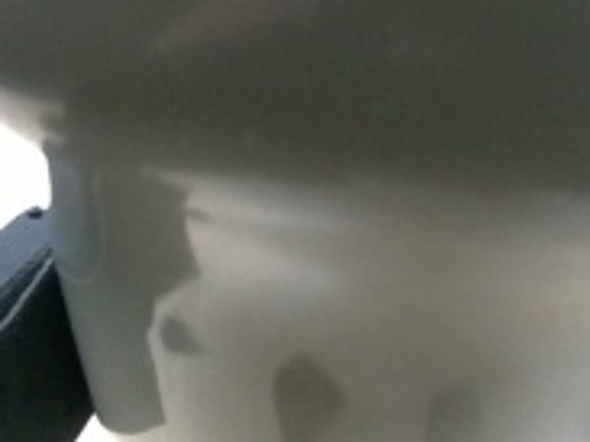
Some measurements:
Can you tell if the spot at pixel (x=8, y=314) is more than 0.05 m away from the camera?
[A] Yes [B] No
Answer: A
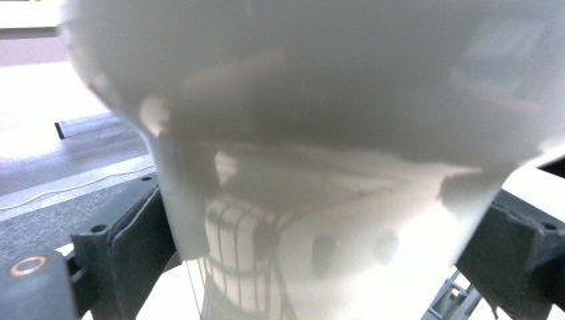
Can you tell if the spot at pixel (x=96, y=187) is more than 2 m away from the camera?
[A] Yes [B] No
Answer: B
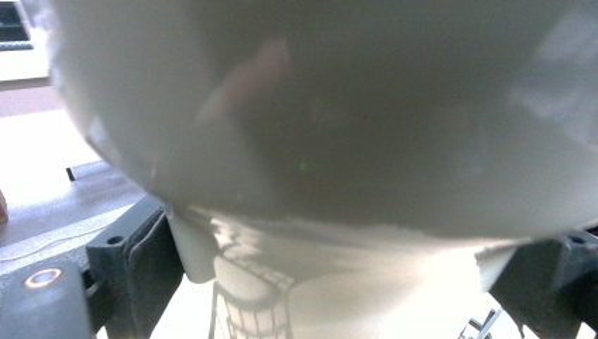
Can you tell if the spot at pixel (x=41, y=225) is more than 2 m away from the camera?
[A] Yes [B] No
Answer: B
